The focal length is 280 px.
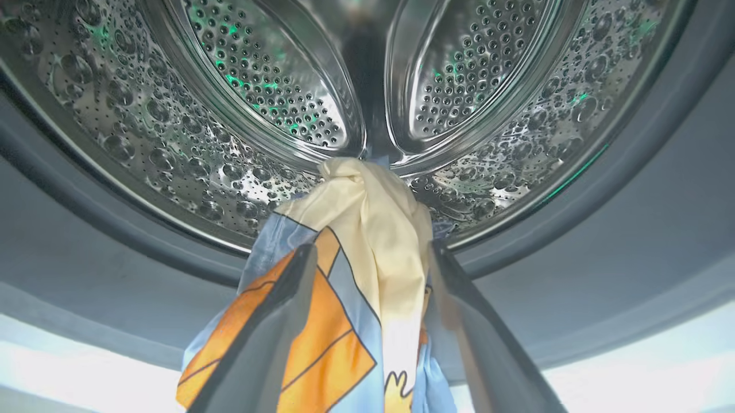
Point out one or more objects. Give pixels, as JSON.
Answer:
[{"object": "perforated steel drum", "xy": [171, 143]}, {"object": "grey rubber gasket", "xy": [86, 241]}]

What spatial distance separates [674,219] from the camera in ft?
0.40
